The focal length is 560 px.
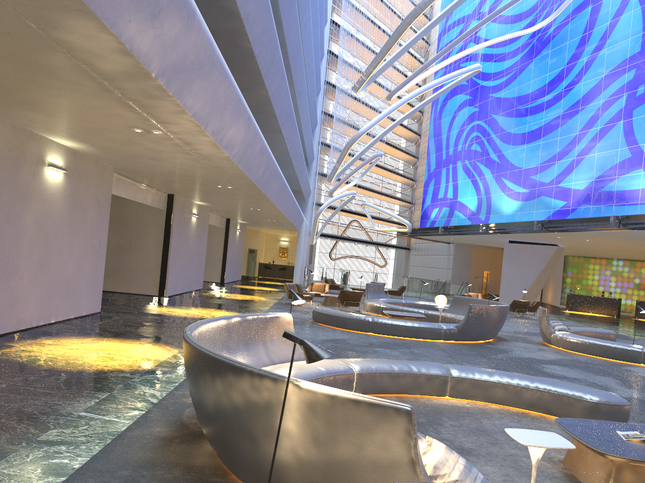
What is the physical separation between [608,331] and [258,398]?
52.9 ft

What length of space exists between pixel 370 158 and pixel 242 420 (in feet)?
97.8

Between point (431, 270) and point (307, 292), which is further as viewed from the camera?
point (431, 270)

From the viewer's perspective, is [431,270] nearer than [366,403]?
No

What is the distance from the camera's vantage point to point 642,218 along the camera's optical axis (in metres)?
22.1

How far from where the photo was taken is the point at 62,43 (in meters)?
5.04

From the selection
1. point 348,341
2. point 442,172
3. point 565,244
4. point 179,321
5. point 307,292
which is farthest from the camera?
point 442,172

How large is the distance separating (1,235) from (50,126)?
1.91m

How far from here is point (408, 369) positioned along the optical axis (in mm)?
7441

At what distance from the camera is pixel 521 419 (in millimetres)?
6841

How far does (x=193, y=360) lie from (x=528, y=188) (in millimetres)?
30553

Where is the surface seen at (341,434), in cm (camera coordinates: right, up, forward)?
(11, -98, 316)

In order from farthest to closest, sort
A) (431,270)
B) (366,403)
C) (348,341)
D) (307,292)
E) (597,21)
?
(431,270) > (597,21) > (307,292) > (348,341) > (366,403)

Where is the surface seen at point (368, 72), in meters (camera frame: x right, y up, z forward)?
(1.69, 6.99, 20.66)

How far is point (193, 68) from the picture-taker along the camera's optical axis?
259 inches

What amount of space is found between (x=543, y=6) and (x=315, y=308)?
26.3 meters

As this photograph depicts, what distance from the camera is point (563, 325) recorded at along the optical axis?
14.9 metres

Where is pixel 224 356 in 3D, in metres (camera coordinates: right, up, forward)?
(-0.68, -0.67, 3.87)

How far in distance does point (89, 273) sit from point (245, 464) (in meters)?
9.75

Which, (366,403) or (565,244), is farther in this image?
(565,244)

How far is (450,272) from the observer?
49.1m

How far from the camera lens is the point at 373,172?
58676 millimetres

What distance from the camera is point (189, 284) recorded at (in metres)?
21.6
